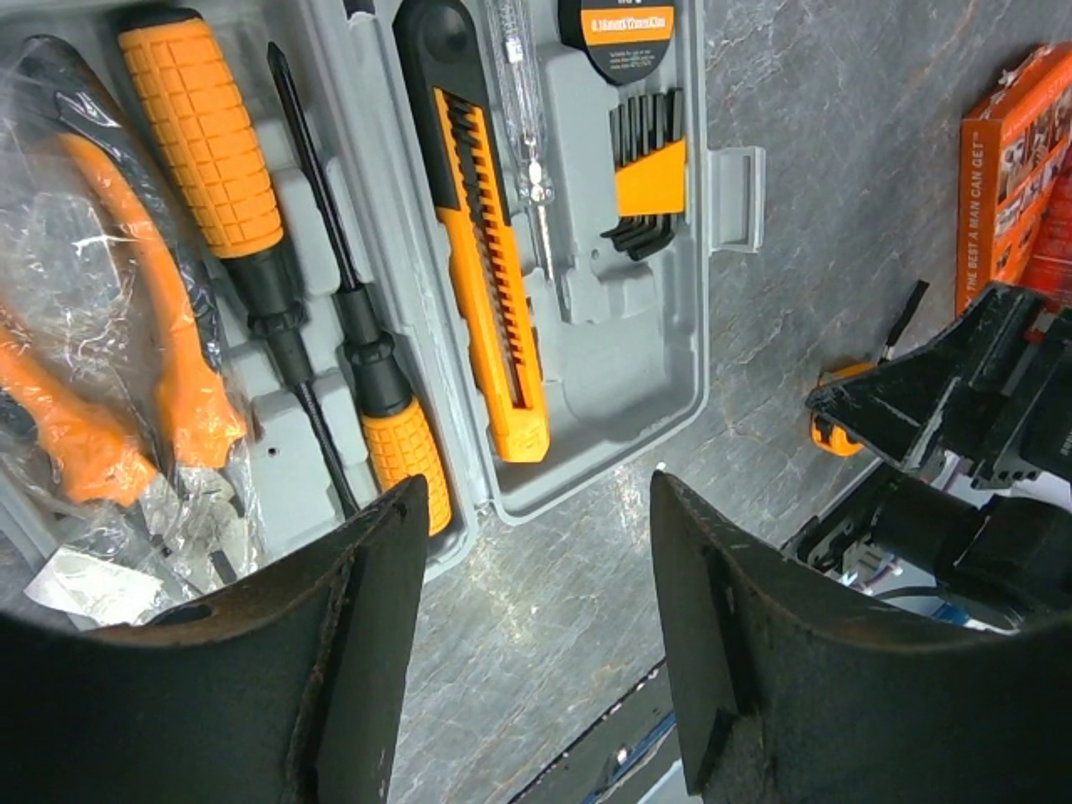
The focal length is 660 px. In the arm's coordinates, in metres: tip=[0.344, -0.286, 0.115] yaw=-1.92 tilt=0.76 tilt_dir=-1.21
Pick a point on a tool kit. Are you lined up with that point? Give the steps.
Tool kit: pixel (448, 213)
Where the gripper would land if lowered vertically: (391, 385)
Offset right in the picture ≈ 0.023 m
Offset up in the picture ≈ 0.052 m
Picture right, in the arm's axes = (cos(yaw), sin(yaw)) = (cos(-1.92), sin(-1.92)) = (-0.342, -0.940)
Picture up, in the arm's axes = (-sin(yaw), cos(yaw)) = (0.940, -0.342)
Move = offset right × picture right + offset up × picture up = 0.023 × (-0.342, -0.940) + 0.052 × (0.940, -0.342) = (0.041, -0.039) m
Target = tip + move = (0.344, -0.286) + (0.041, -0.039) = (0.385, -0.325) m
Length of the move = √(0.041² + (-0.039)²) = 0.057 m
Lined up (within 0.02 m)? 0.057 ≥ 0.02, so no
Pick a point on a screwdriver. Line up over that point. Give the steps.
Screwdriver: pixel (185, 82)
Where the gripper would land if lowered vertically: (391, 385)
Offset right in the picture ≈ -0.044 m
Offset up in the picture ≈ 0.087 m
Picture right, in the arm's axes = (cos(yaw), sin(yaw)) = (cos(-1.92), sin(-1.92)) = (-0.342, -0.940)
Picture up, in the arm's axes = (-sin(yaw), cos(yaw)) = (0.940, -0.342)
Move = offset right × picture right + offset up × picture up = -0.044 × (-0.342, -0.940) + 0.087 × (0.940, -0.342) = (0.097, 0.012) m
Target = tip + move = (0.344, -0.286) + (0.097, 0.012) = (0.441, -0.274) m
Length of the move = √(0.097² + 0.012²) = 0.098 m
Lined up to begin with (within 0.02 m)? 0.098 ≥ 0.02, so no
